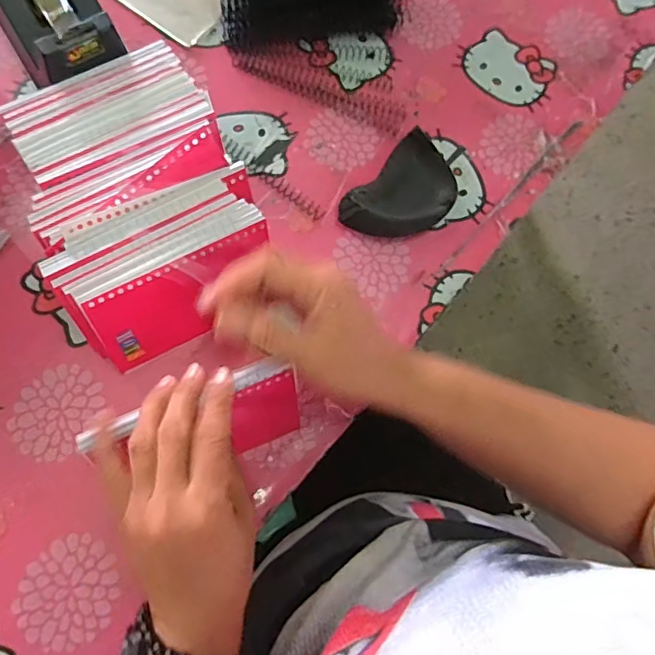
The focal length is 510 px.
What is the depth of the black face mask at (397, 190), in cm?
41.9
